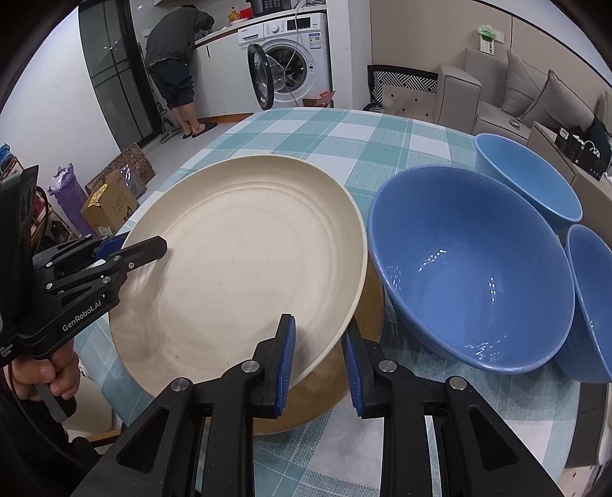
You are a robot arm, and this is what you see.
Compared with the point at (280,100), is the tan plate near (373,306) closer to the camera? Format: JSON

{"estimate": true}

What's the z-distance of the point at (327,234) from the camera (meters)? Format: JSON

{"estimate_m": 0.155}

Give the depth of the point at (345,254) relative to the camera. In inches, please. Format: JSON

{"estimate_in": 5.4}

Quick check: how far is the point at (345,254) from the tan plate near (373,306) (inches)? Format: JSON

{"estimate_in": 1.6}

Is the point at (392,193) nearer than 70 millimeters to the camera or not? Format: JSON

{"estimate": false}

